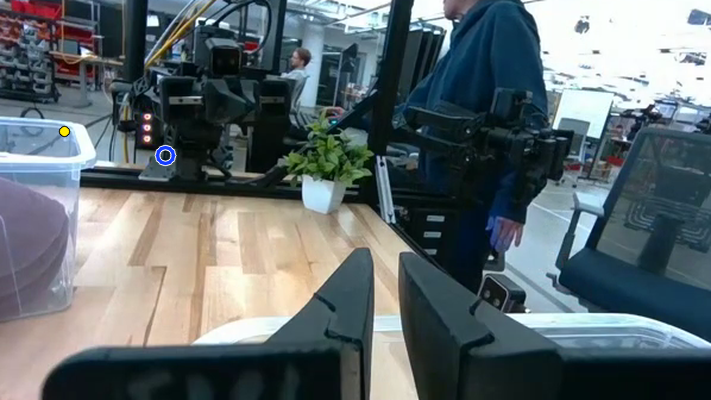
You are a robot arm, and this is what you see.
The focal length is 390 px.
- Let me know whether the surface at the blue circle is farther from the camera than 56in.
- no
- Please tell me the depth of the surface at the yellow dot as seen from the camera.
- about 15.8in
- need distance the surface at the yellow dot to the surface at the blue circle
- about 12.6in
